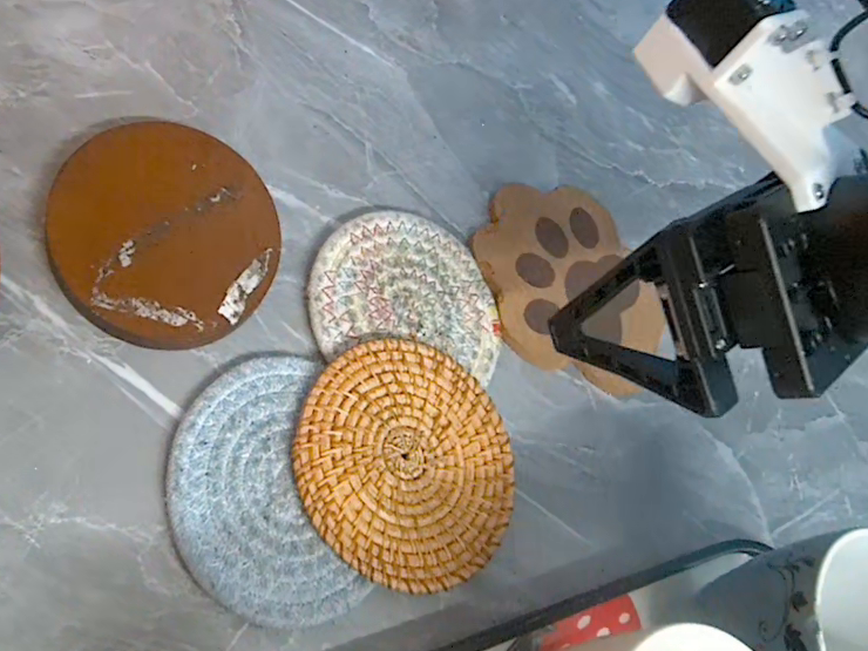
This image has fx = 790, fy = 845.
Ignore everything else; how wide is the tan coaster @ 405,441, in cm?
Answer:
roughly 10.7 cm
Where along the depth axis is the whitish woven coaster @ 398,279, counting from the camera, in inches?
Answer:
16.1 in.
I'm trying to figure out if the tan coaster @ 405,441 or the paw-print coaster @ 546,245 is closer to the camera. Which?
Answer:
Going with the tan coaster.
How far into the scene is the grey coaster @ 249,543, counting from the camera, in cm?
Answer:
32.8 cm from the camera.
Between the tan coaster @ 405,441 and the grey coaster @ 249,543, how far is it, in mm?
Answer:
Roughly 84 mm.
